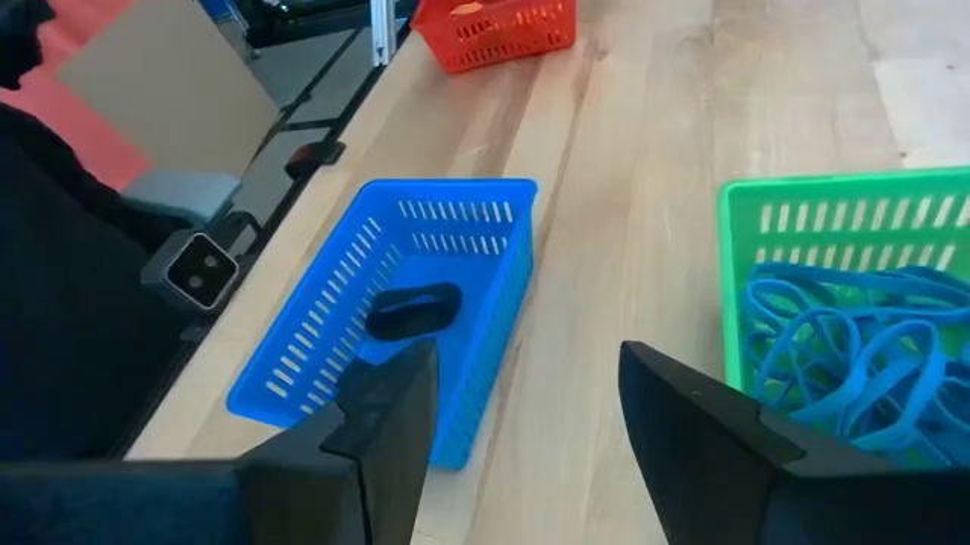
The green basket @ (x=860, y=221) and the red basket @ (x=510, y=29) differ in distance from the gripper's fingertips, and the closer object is the green basket.
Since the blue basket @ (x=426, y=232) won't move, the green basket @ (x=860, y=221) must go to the left in the image to meet it.
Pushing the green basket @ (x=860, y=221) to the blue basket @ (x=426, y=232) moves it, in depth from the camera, farther
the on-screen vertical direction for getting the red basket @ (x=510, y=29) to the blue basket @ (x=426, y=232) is down
